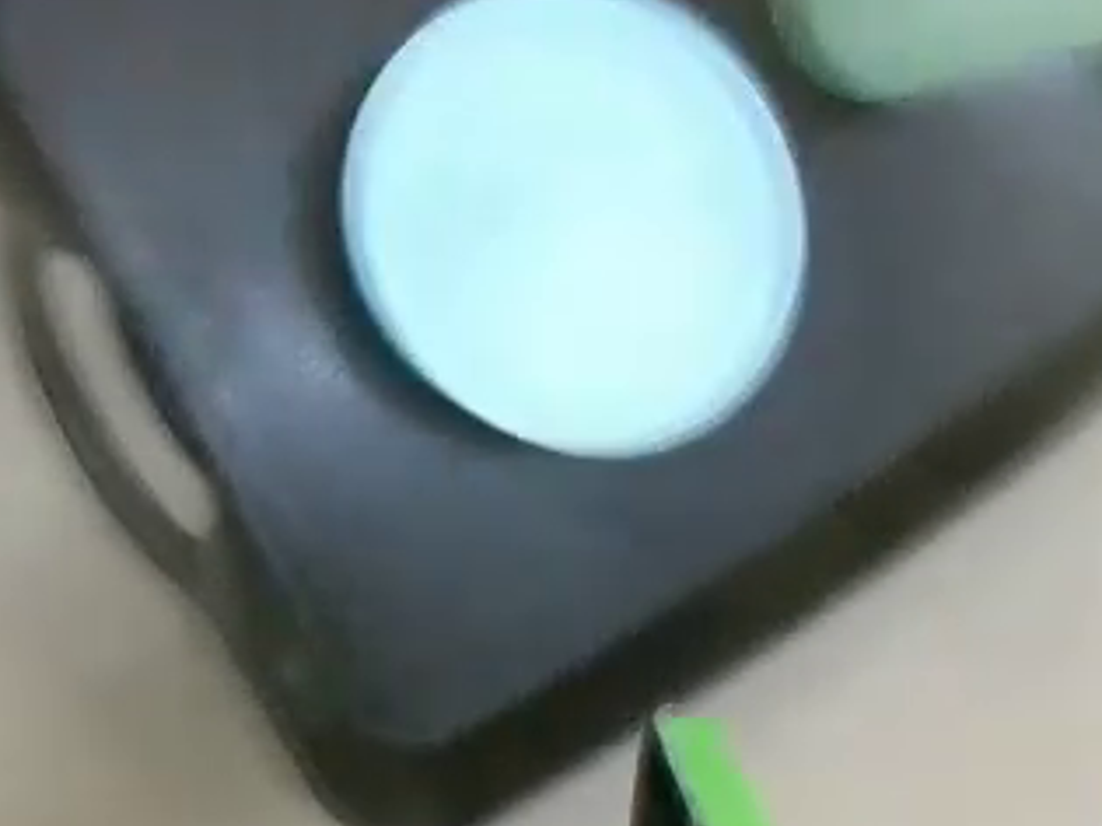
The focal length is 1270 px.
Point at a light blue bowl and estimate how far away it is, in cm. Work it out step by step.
Position in the image: (571, 190)
Endpoints: (398, 50), (765, 380)
Span in the image = √((765 − 398)² + (380 − 50)²) = 494 px
Actual span ≈ 12.3 cm
Depth = focal length × actual span ÷ span in the image = 1270 × 12.3 ÷ 494 = 31.6 cm
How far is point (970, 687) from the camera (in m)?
0.393
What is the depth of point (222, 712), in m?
0.341
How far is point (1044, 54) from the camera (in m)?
0.296
